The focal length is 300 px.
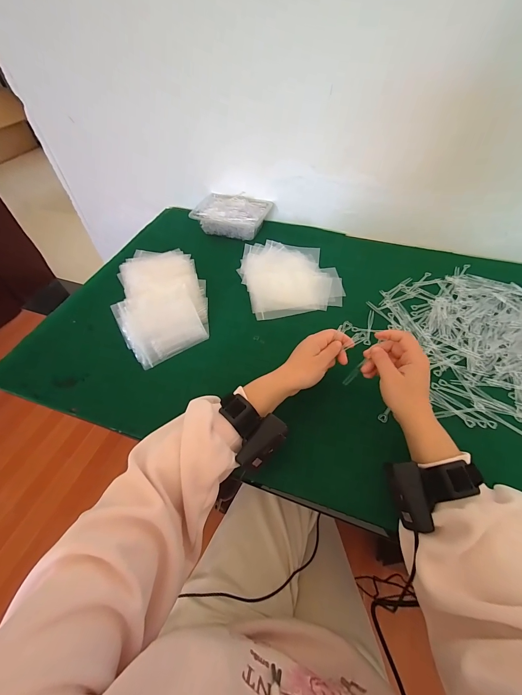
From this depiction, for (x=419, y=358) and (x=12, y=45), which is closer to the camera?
(x=419, y=358)

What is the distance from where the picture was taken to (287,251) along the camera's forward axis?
63.7 centimetres

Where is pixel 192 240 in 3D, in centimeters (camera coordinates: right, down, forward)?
(-17.1, -26.9, 74.8)

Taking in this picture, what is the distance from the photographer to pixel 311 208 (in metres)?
0.712

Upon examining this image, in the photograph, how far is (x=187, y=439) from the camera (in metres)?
0.351

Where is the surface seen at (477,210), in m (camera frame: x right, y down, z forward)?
(0.437, -0.276, 0.603)

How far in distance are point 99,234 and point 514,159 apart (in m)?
1.065

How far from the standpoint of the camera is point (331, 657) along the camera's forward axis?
359 millimetres

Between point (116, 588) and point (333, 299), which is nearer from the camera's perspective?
point (116, 588)

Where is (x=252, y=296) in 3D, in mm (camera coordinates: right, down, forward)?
(-16, -99, 577)

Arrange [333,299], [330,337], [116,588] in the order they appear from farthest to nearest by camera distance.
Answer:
[333,299] → [330,337] → [116,588]

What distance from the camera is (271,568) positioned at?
467mm

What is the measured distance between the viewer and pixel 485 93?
499mm

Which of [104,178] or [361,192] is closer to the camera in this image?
[361,192]

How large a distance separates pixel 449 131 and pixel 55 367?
80.6 cm

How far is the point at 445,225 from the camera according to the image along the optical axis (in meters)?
0.638

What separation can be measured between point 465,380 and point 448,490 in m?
0.216

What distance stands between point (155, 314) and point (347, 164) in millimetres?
502

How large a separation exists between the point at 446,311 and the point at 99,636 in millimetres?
629

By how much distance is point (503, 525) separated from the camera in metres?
0.289

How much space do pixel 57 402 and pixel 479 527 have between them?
555mm

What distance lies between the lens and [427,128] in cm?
55.8

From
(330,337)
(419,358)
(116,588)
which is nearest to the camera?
(116,588)
